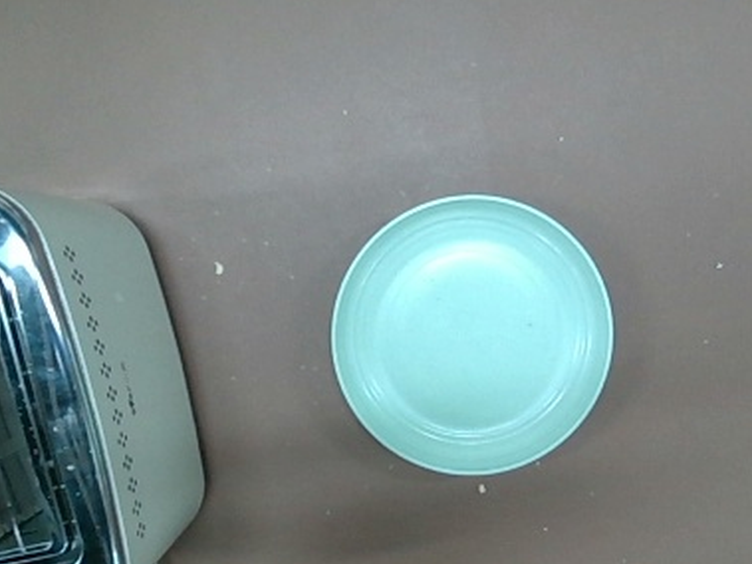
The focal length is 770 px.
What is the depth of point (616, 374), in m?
0.569
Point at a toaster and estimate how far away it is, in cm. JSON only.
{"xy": [18, 306], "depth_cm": 38.0}
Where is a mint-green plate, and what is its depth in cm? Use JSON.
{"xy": [473, 332], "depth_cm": 55.8}
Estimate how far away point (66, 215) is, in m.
0.435
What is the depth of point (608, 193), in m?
0.554
